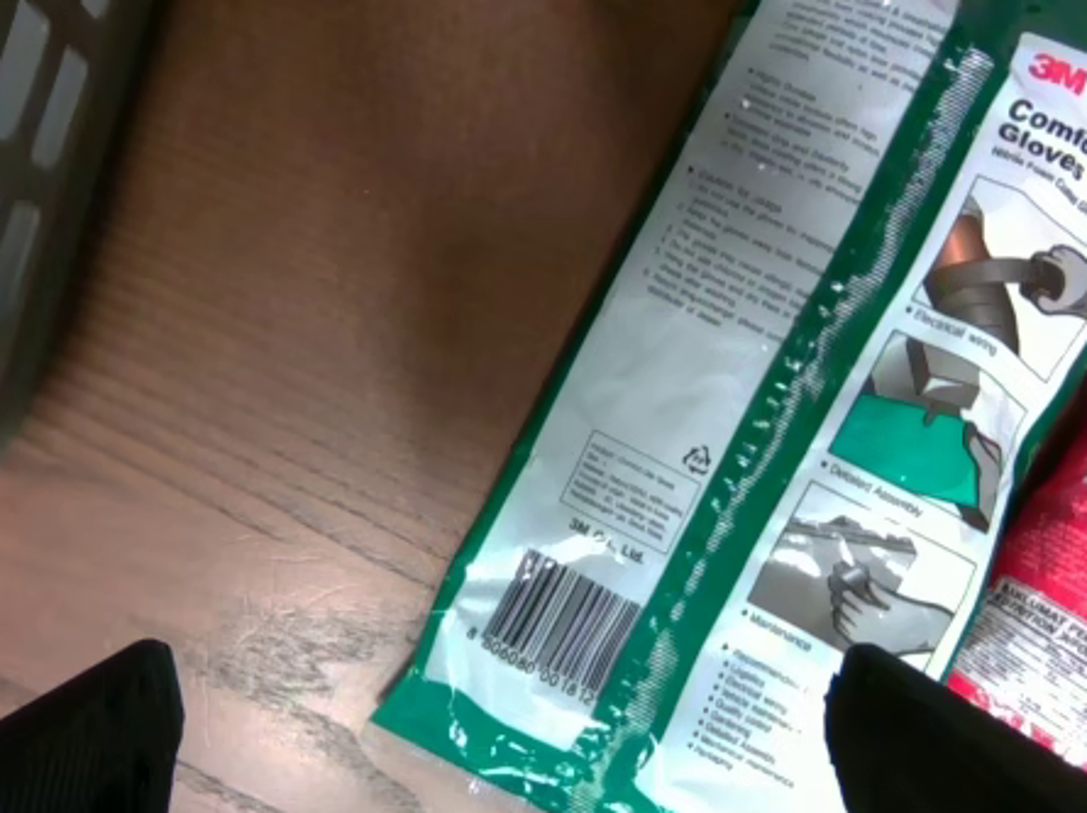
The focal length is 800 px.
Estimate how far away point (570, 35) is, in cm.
23.3
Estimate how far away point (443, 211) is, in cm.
23.2
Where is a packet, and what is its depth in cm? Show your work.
Position in the image: (853, 311)
Edge pixels: (616, 266), (1020, 474)
Size in pixels = √((1020 - 616)² + (474 - 266)²) = 454 px
Actual size ≈ 12.6 cm
Distance from the camera = focal length · actual size / size in pixels = 800 · 12.6 / 454 = 22.2 cm
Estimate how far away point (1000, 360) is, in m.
0.214
